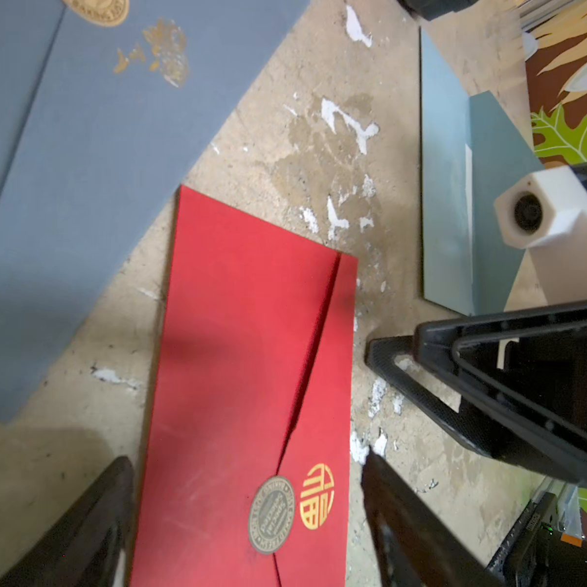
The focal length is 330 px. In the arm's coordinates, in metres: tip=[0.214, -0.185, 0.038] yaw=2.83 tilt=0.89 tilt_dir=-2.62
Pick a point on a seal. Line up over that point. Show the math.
Seal: at (272, 513)
Going straight down, the gripper lands at: (202, 450)
Error right in the image ≈ 0.033 m
Error up in the image ≈ -0.029 m
Image right, in the arm's axes = (cos(yaw), sin(yaw)) = (cos(2.83), sin(2.83)) = (-0.952, 0.307)
Image up, in the arm's axes = (-sin(yaw), cos(yaw)) = (-0.307, -0.952)
Move = error right · image right + error up · image up = 0.033 · (-0.952, 0.307) + (-0.029) · (-0.307, -0.952) = (-0.023, 0.038) m
Target = tip + move = (0.214, -0.185) + (-0.023, 0.038) = (0.191, -0.147) m
Length of the move = √((-0.023)² + 0.038²) = 0.044 m
Already lined up (within 0.02 m)? 0.044 ≥ 0.02, so no
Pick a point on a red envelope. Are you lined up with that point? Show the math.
Red envelope: at (244, 330)
Going straight down, the gripper lands at: (202, 450)
Error right in the image ≈ 0.018 m
Error up in the image ≈ 0.039 m
Image right, in the arm's axes = (cos(yaw), sin(yaw)) = (cos(2.83), sin(2.83)) = (-0.952, 0.307)
Image up, in the arm's axes = (-sin(yaw), cos(yaw)) = (-0.307, -0.952)
Move = error right · image right + error up · image up = 0.018 · (-0.952, 0.307) + 0.039 · (-0.307, -0.952) = (-0.029, -0.032) m
Target = tip + move = (0.214, -0.185) + (-0.029, -0.032) = (0.185, -0.217) m
Length of the move = √((-0.029)² + (-0.032)²) = 0.043 m
Lined up (within 0.02 m)? 0.043 ≥ 0.02, so no
